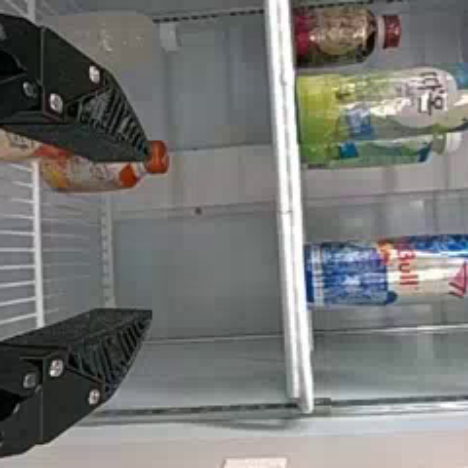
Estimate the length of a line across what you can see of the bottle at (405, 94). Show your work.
Actual size: about 5.0 cm
Edges: (404, 70), (409, 134)
Apparent size = sqrt((409 - 404)^2 + (134 - 70)^2) = 64 px
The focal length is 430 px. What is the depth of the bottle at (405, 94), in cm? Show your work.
Distance = focal length * actual size / apparent size = 430 * 5.0 / 64 = 33.6 cm
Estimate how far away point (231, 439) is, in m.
0.270
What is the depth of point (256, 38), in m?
0.635
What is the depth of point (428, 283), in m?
0.310
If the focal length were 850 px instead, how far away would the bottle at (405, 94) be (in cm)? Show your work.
Distance = focal length * actual size / apparent size = 850 * 5.0 / 64 = 66.4 cm
